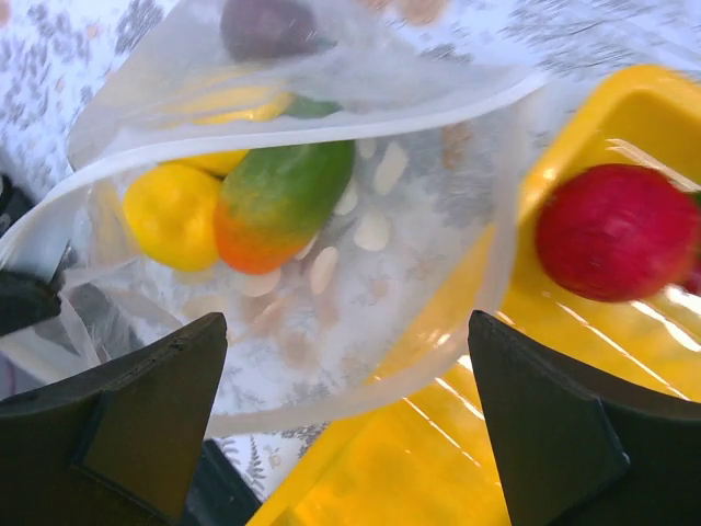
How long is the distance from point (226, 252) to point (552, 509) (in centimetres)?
23.6

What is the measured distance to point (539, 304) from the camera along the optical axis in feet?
0.816

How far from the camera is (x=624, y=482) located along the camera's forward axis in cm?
6.5

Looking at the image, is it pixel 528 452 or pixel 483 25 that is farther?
pixel 483 25

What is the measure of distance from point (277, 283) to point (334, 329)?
2.20 inches

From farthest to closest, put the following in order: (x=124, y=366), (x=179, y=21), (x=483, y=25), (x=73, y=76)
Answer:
1. (x=73, y=76)
2. (x=179, y=21)
3. (x=483, y=25)
4. (x=124, y=366)

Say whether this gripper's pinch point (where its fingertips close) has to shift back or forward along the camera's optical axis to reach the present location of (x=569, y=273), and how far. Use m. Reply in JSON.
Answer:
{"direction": "forward", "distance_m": 0.041}

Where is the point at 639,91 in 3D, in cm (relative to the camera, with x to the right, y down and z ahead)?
(11.8, -7.2, 17.4)

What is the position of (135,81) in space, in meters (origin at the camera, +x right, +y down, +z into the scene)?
(-0.185, -0.159, 0.365)

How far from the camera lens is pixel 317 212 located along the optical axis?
0.257 m

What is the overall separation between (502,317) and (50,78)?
460 mm

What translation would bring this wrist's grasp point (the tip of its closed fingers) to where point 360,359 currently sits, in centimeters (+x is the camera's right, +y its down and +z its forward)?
(0.8, 4.5, 14.9)

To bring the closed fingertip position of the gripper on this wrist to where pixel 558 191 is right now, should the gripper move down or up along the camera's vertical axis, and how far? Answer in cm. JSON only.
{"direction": "up", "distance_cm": 5.5}

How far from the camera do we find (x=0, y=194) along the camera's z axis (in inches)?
16.99

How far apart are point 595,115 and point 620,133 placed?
4.3 centimetres

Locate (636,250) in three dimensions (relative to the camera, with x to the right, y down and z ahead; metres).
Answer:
(0.117, -0.007, 0.174)

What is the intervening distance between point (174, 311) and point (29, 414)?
12.61 inches

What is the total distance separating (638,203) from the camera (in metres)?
0.175

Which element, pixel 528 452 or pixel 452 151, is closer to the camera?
pixel 528 452

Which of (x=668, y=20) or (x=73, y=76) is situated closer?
(x=668, y=20)

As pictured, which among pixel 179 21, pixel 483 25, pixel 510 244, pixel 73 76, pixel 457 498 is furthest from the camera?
pixel 73 76

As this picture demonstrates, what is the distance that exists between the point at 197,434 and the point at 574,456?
0.314 feet

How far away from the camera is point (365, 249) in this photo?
11.50 inches

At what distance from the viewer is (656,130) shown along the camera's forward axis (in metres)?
0.189

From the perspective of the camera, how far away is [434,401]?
0.276 metres

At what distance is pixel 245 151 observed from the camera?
275mm

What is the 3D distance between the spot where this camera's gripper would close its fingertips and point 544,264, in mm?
109
